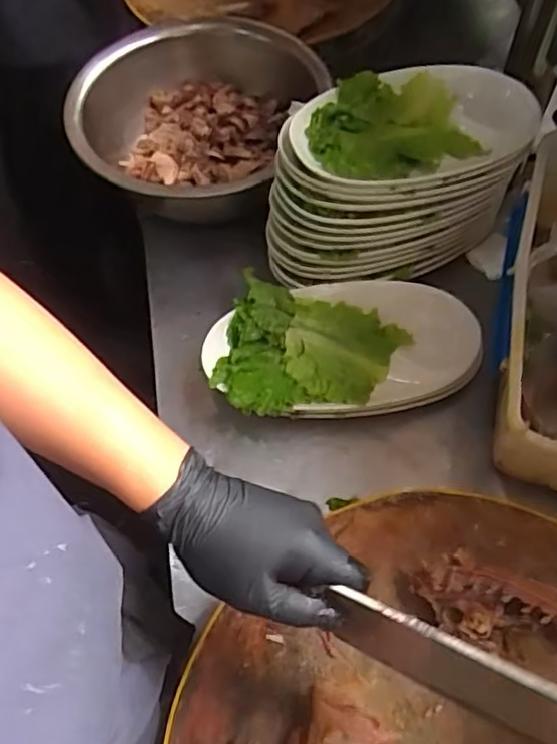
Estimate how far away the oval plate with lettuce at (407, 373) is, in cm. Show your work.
Endpoints: (201, 361), (482, 340)
Real span ≈ 32.5 cm
Span in pixels = sqrt((482 - 201)^2 + (361 - 340)^2) = 282 px
Focal length ≈ 620 px
Depth = focal length * real span / span in pixels = 620 * 32.5 / 282 = 71.5 cm
